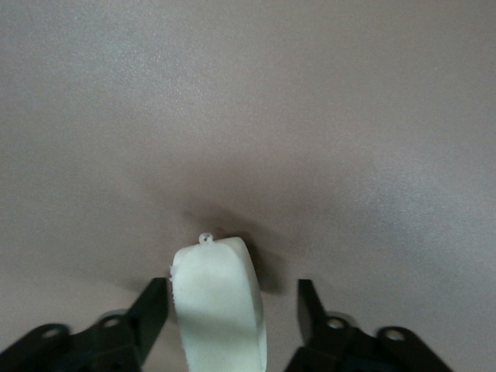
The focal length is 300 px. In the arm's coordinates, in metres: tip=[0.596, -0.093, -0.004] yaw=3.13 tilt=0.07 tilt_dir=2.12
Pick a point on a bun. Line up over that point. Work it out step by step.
Bun: pixel (218, 311)
Spot straight below the gripper: (231, 302)
Gap right in the picture ≈ -0.004 m
Gap up in the picture ≈ 0.014 m (measured parallel to the ground, though from here the point appears below the landing spot)
Picture right, in the arm's axes = (cos(yaw), sin(yaw)) = (cos(3.13), sin(3.13)) = (-1.000, 0.012)
Picture up, in the arm's axes = (-sin(yaw), cos(yaw)) = (-0.012, -1.000)
Move = gap right × picture right + gap up × picture up = -0.004 × (-1.000, 0.012) + 0.014 × (-0.012, -1.000) = (0.004, -0.014) m
New position = tip + move = (0.596, -0.093) + (0.004, -0.014) = (0.600, -0.107) m
Distance to move = √(0.004² + (-0.014)²) = 0.015 m
Already lined up (within 0.02 m)? 0.015 < 0.02, so yes
